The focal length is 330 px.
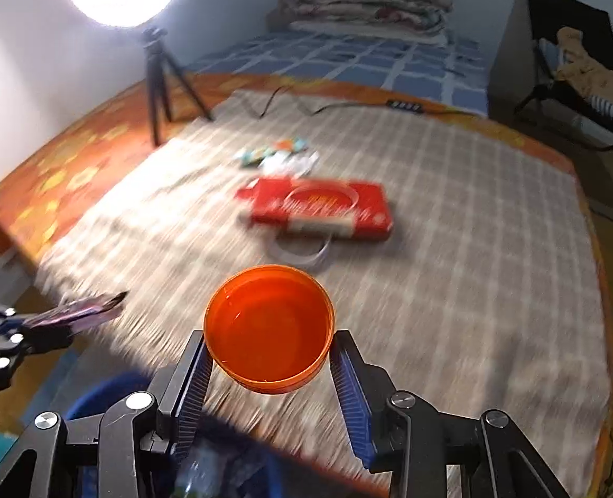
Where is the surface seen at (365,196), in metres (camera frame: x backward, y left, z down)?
(-0.335, -0.063, -0.055)

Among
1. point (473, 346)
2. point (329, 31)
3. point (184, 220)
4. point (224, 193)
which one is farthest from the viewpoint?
point (329, 31)

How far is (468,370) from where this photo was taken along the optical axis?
8.90 inches

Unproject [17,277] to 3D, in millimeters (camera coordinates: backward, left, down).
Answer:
(-656, 820, 79)

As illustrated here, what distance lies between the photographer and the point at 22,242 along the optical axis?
0.367 metres

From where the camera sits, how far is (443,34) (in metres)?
1.055

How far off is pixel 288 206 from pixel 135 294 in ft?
0.576

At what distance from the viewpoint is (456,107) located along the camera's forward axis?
0.616 meters

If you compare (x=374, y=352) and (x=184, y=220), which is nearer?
(x=374, y=352)

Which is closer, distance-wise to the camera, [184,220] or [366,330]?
[366,330]

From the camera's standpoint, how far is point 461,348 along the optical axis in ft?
0.790

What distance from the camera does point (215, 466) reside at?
1.208ft

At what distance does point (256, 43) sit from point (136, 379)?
4.136 ft

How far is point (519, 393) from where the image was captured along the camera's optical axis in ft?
0.690

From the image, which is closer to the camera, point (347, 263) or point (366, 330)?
point (366, 330)

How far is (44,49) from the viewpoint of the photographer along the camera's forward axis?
52.0cm

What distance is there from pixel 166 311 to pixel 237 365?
19.7cm

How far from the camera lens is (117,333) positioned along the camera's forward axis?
0.857 feet

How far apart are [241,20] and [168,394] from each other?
151.5 cm

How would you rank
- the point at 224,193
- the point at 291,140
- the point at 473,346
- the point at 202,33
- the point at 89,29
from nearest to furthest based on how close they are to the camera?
1. the point at 473,346
2. the point at 224,193
3. the point at 291,140
4. the point at 89,29
5. the point at 202,33

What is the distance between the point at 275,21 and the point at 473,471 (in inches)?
65.49

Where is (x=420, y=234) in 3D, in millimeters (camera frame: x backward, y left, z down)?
(-330, -121, -15)

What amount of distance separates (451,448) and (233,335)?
8.4 cm
